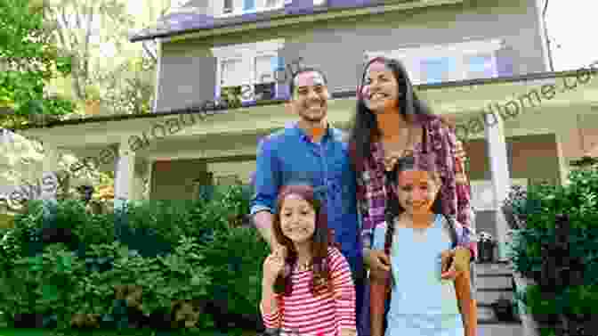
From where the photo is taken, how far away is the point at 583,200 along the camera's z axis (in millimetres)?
4664

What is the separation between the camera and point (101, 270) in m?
6.11

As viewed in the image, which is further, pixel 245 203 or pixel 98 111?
pixel 98 111

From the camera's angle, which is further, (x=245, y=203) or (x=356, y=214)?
(x=245, y=203)

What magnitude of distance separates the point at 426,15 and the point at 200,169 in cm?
715

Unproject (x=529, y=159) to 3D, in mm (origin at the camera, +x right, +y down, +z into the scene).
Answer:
(5263, -183, 9688)

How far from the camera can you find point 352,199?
6.67ft

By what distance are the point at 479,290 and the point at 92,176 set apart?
2174 cm

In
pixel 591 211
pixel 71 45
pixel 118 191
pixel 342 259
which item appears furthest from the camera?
pixel 71 45

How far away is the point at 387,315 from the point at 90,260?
5339 mm

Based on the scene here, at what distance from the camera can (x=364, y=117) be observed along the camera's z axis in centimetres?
210

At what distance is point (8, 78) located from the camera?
12.5 meters

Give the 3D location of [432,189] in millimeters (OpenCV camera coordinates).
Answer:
(583, 94, 1855)

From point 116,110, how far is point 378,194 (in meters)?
22.5

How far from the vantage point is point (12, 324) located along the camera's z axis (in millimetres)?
6133

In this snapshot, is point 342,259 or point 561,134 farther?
point 561,134

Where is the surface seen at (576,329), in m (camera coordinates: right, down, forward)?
(2.89, 1.68, 4.42)

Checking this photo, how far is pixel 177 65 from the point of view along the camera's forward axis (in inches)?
482

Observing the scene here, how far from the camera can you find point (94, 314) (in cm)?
557

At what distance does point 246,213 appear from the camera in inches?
251

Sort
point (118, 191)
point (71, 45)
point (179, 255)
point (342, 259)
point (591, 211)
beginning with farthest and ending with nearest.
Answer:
point (71, 45) > point (118, 191) > point (179, 255) > point (591, 211) > point (342, 259)

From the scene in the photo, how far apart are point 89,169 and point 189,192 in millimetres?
7301

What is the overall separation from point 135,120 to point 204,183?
113 inches
